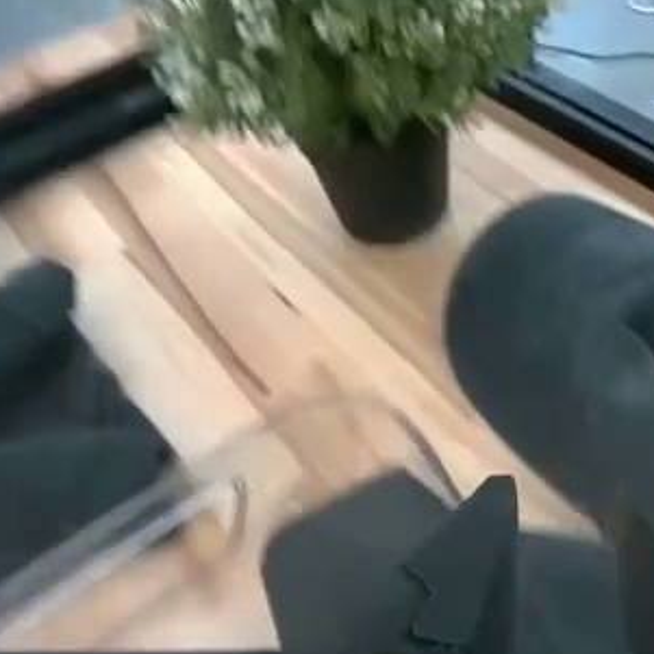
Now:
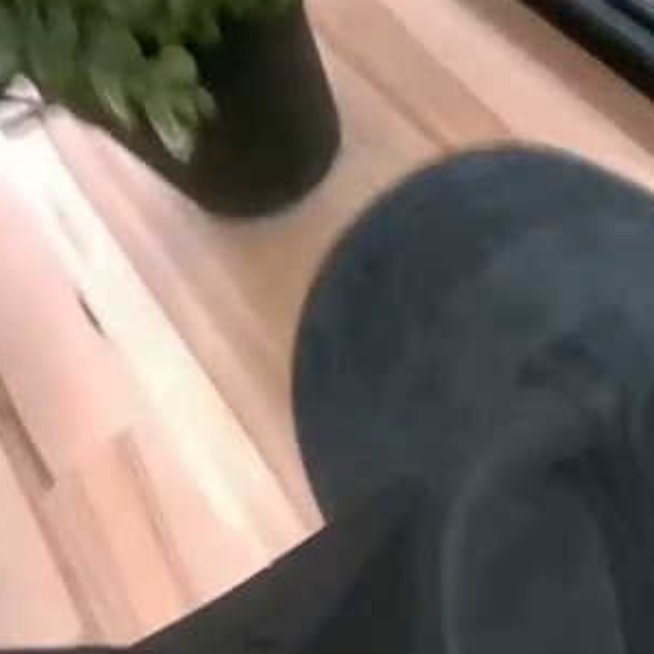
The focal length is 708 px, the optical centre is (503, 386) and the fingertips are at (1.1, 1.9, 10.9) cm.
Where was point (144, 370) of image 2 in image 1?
[330, 330]
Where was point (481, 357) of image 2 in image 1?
[582, 278]
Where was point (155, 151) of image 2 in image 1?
[342, 192]
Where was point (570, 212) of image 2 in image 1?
[616, 220]
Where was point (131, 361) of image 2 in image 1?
[320, 325]
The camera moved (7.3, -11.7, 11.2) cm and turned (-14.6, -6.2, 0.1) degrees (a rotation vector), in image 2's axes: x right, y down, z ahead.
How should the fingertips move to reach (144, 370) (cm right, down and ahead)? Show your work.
Same point in image 1: (330, 330)
Lens distortion: small
Corrected for the turn = (330, 330) rotated by (14.6, 6.2, -0.1) degrees = (402, 144)
Disparity in x = 402 - 144 = 258 px
Pixels from centre = 402 - 503 = -101 px
Depth = (focal length * move right - pixels from centre * move ahead) / disparity = (708 * 7.3 - (-101) * 11.2) / 258 = (5168.4 - (-1131.2)) / 258 = 6299.6 / 258 = 24.4 cm
Right of the camera = (x - centre x) * depth / focal length = (144 - 503) * 24.4 / 708 = -12.4 cm
Down from the camera = (y - centre y) * depth / focal length = (370 - 386) * 24.4 / 708 = -0.6 cm
From the fingertips = (right, down, depth) - fingertips = (-12.4, -0.6, 24.4) - (1.1, 1.9, 10.9) = (-13.5, -2.5, 13.5) cm
If I closed now, would that point be between the fingertips? no
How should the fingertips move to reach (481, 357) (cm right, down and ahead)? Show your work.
Same point in image 1: (582, 278)
Lens distortion: small
Corrected for the turn = (582, 278) rotated by (14.6, 6.2, -0.1) degrees = (670, 77)
Disparity in y = 77 - 357 = -280 px
Pixels from centre = 77 - 386 = -309 px
Depth = (focal length * move down - pixels from centre * move ahead) / disparity = (708 * (-11.7) - (-309) * 11.2) / (-280) = (-8283.6 - (-3460.8)) / (-280) = -4822.8 / (-280) = 17.2 cm
Right of the camera = (x - centre x) * depth / focal length = (481 - 503) * 17.2 / 708 = -0.5 cm
Down from the camera = (y - centre y) * depth / focal length = (357 - 386) * 17.2 / 708 = -0.7 cm
From the fingertips = (right, down, depth) - fingertips = (-0.5, -0.7, 17.2) - (1.1, 1.9, 10.9) = (-1.6, -2.6, 6.3) cm
If I closed now, would that point be between the fingertips? no
